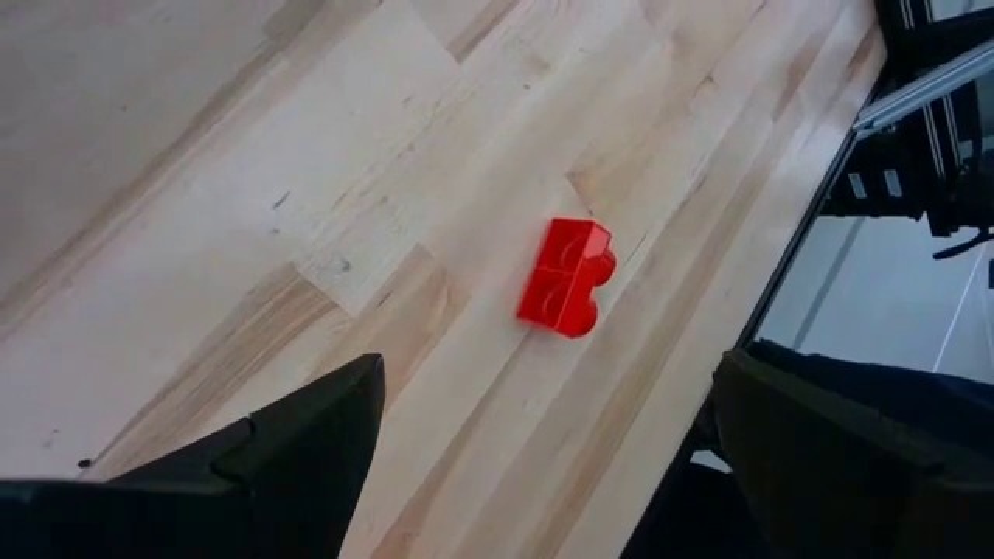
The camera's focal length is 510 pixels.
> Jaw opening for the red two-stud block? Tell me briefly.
About 0.039 meters, judging by the image.
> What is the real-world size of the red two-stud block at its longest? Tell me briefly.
It's 0.063 meters long.
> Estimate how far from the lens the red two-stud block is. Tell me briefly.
0.273 meters, roughly.
